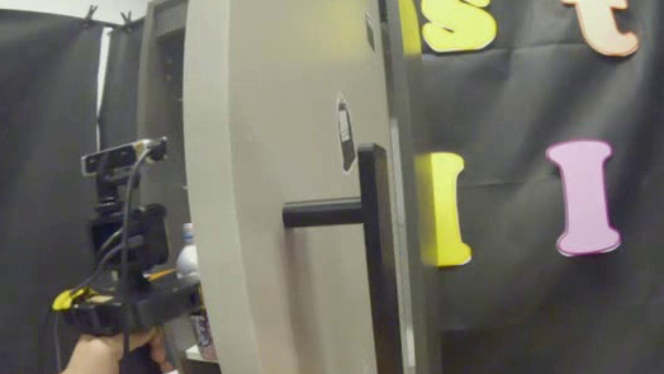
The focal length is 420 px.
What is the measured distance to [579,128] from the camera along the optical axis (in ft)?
2.697

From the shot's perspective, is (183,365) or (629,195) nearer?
(183,365)

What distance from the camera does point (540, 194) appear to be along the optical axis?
0.844 meters

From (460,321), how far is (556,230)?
33.3 centimetres

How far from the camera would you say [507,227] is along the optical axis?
2.799 feet

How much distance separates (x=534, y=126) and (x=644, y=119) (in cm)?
29.1

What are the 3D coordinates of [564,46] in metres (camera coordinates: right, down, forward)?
(0.557, -0.426, 0.844)

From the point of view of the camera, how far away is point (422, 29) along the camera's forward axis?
0.966m

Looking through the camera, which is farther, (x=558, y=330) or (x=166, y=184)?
(x=558, y=330)

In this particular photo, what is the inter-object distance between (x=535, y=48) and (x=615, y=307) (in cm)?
76.1

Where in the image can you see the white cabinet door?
(281,195)

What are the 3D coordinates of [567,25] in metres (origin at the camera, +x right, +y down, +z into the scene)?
(0.572, -0.497, 0.841)

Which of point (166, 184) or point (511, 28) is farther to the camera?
point (511, 28)

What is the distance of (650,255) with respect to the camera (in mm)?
746

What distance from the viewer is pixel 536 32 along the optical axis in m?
0.876

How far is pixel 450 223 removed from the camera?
2.857 feet

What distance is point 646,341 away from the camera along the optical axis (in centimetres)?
73.7

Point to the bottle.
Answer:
[188,256]

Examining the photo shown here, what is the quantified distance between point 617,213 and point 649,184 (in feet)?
0.398
